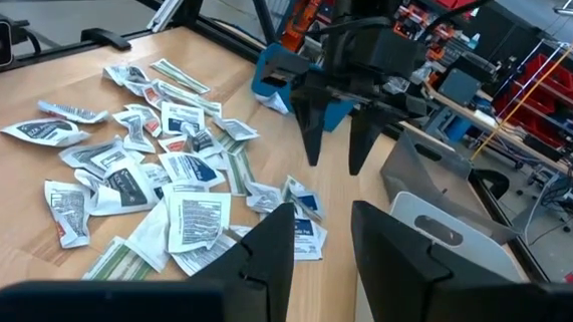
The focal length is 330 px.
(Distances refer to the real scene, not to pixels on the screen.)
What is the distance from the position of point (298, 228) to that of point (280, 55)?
0.168m

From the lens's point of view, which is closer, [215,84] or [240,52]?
[215,84]

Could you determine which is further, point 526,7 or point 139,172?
point 526,7

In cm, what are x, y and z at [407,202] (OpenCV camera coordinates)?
(12.7, 4.3, 33.9)

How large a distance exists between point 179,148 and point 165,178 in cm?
5.1

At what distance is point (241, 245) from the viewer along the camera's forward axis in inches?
2.88

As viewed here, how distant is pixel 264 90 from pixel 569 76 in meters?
4.339

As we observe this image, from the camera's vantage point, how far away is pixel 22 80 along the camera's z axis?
12.96 inches

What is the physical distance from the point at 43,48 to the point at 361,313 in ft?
1.486

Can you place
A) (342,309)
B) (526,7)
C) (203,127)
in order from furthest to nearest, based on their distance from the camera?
(526,7), (203,127), (342,309)

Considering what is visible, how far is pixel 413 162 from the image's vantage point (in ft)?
1.495

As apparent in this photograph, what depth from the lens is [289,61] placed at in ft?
0.969

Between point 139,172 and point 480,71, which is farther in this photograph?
point 480,71

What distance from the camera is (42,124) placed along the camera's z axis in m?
0.286

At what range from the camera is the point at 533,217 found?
263.7cm

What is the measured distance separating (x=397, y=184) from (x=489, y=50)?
3953 millimetres

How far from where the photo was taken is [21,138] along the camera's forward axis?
267mm

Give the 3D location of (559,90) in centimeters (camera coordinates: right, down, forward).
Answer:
(298.9, -77.0, 347.8)

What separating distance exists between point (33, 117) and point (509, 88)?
14.522 ft

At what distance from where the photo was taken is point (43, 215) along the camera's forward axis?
9.09 inches

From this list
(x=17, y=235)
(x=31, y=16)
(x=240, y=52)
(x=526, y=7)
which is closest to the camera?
(x=17, y=235)

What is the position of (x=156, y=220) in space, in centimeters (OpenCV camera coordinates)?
(-10.4, 4.7, 26.2)

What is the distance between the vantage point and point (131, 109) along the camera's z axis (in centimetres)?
36.8
